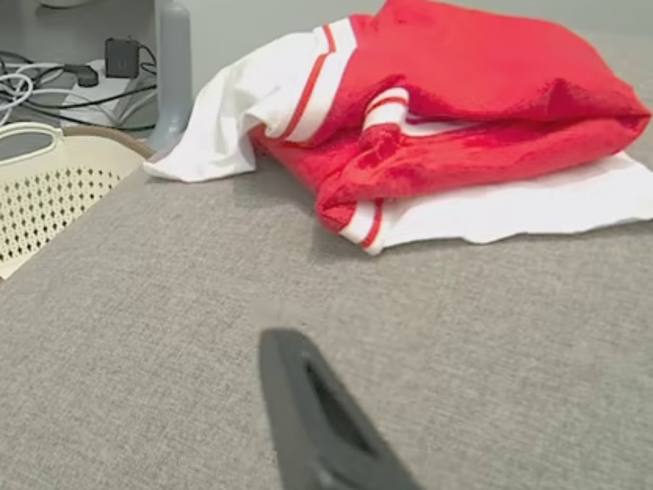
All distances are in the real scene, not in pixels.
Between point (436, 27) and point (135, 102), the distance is 37.7 in.
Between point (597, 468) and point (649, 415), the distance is 1.0 in.
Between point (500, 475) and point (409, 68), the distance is 6.6 in.
